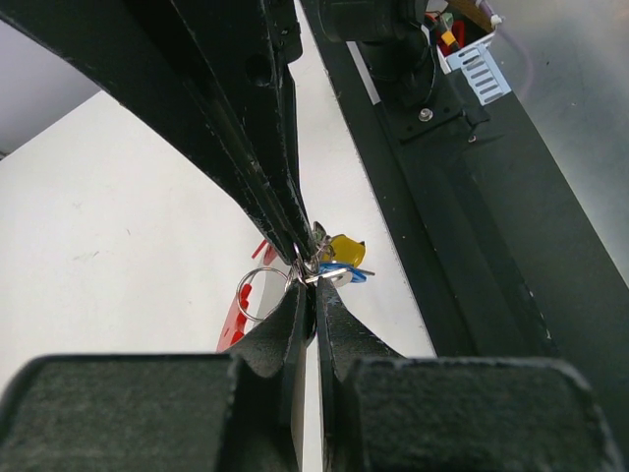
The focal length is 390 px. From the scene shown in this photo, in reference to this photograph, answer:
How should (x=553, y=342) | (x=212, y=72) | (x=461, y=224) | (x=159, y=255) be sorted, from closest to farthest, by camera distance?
(x=212, y=72) → (x=553, y=342) → (x=461, y=224) → (x=159, y=255)

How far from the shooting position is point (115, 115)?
2.040 feet

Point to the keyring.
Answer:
(257, 292)

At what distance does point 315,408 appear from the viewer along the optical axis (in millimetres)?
386

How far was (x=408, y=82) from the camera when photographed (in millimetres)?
408

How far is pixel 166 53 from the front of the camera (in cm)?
9.5

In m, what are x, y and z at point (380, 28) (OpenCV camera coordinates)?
(0.054, -0.180, 0.323)

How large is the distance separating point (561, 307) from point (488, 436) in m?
0.350

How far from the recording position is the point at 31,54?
2.017 ft

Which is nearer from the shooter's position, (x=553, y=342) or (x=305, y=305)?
(x=305, y=305)

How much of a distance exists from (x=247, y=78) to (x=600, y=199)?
0.345 meters

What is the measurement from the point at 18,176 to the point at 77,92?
186 mm

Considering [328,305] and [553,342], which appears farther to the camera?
[553,342]

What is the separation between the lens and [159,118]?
0.107 m

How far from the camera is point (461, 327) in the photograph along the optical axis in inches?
13.90

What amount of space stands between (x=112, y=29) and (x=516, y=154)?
362 mm

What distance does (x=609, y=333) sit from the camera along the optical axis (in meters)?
0.303

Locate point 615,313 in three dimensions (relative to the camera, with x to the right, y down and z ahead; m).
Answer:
(0.239, 0.057, 0.304)
